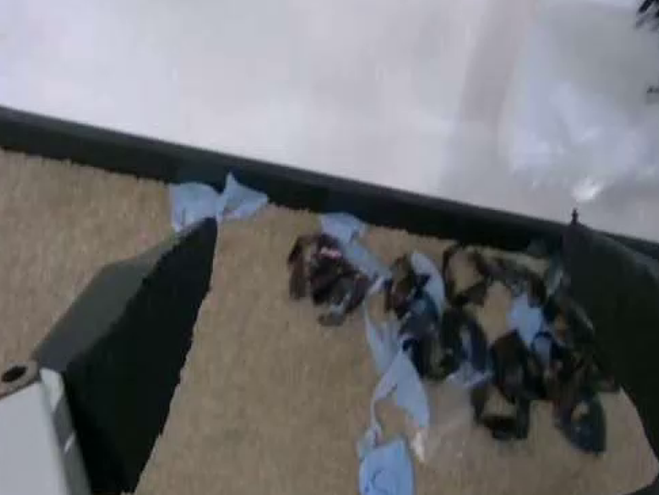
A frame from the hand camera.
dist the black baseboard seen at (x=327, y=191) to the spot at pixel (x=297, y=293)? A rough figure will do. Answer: 4 inches
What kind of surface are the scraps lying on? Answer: A tan, carpet-like surface
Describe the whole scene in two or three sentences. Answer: Torn light blue pieces and dark, shiny crumpled scraps are scattered on a tan, carpet-like surface. A black strip runs along the far side of it, with a pale whitish area beyond and what looks like clear plastic at the upper right. Two dark gripper fingers reach in from the left and right.
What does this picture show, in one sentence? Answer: A gripper's two dark fingers are held over a scatter of light blue and dark, shiny scraps.
